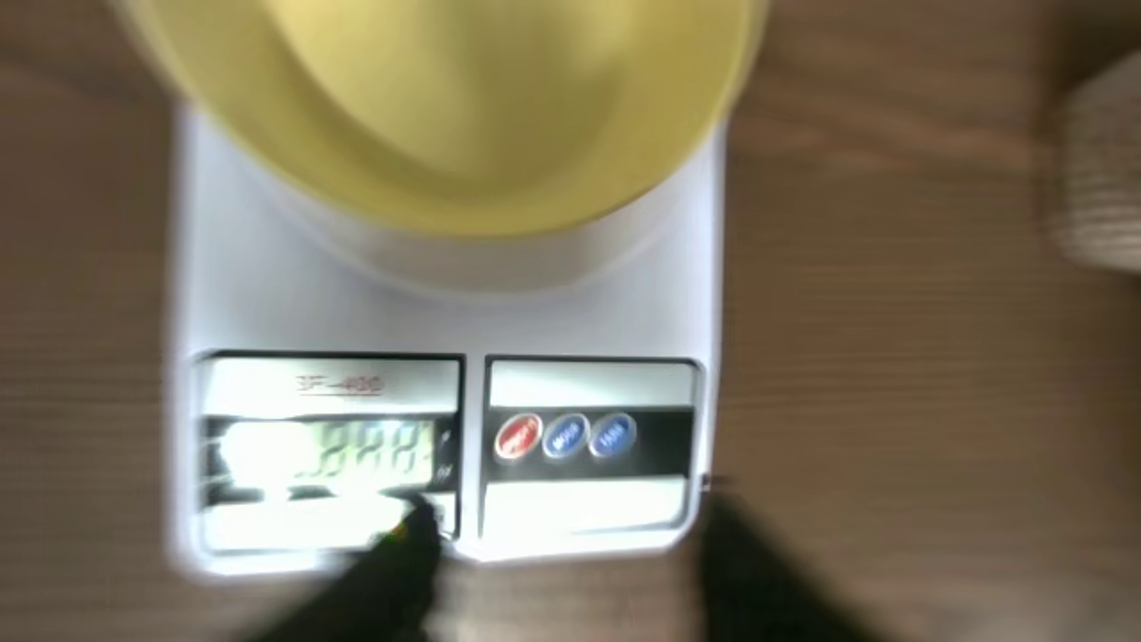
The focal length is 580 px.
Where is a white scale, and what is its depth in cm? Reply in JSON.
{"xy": [492, 382], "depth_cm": 16.7}
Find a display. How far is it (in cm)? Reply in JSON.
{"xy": [350, 455], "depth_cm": 15.9}
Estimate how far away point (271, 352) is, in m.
0.152
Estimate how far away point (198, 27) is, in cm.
10.0
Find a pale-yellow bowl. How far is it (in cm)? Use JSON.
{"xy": [469, 116], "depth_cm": 14.7}
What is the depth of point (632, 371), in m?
0.178
